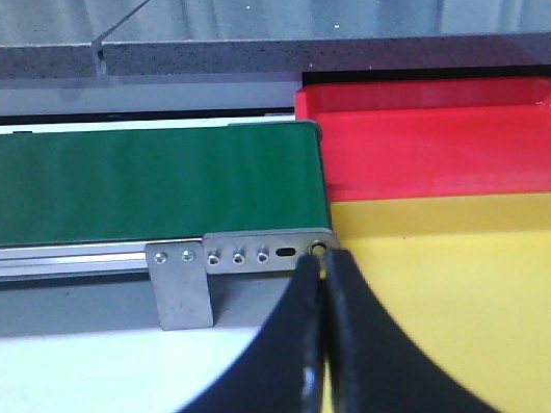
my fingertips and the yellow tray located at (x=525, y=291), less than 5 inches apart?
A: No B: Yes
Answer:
A
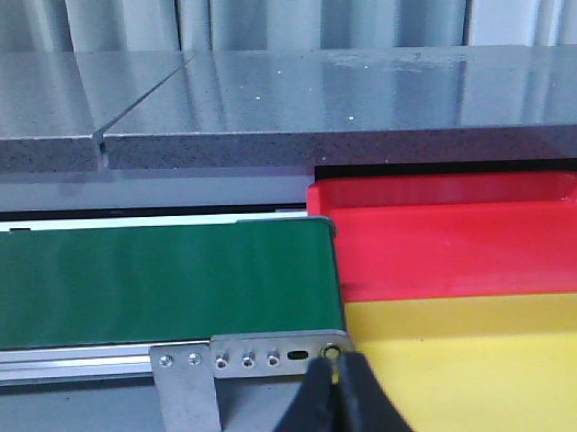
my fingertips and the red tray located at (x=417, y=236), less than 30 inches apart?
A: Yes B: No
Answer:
A
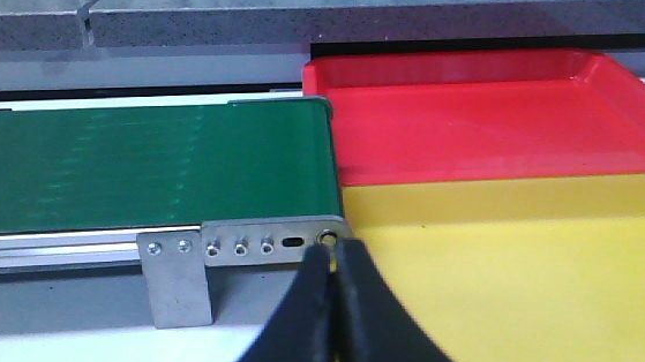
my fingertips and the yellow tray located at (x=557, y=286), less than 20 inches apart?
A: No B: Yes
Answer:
B
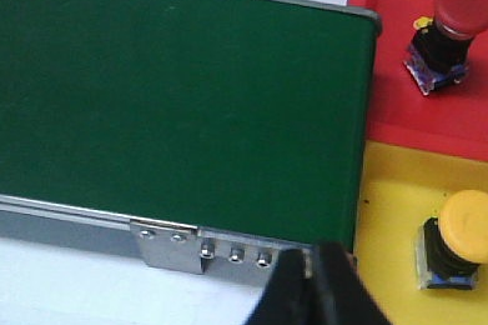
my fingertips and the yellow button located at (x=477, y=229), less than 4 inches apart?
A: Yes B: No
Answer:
B
